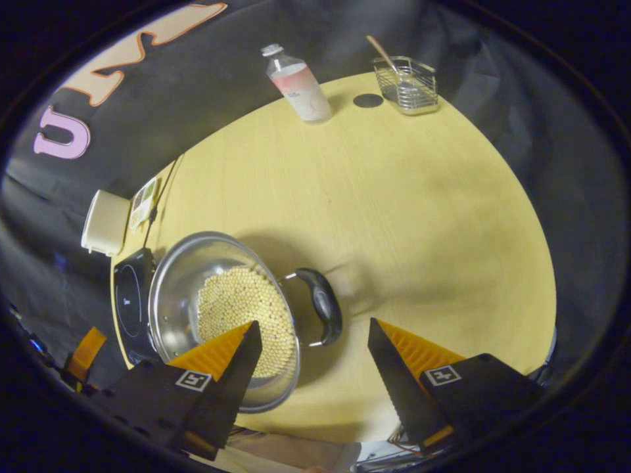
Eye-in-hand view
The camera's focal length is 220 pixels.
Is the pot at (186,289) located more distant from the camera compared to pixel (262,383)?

yes

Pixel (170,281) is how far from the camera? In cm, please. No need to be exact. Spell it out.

twenty-seven centimetres

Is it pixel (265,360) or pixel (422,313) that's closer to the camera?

pixel (422,313)

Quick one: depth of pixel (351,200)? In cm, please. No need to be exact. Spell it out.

twenty-six centimetres

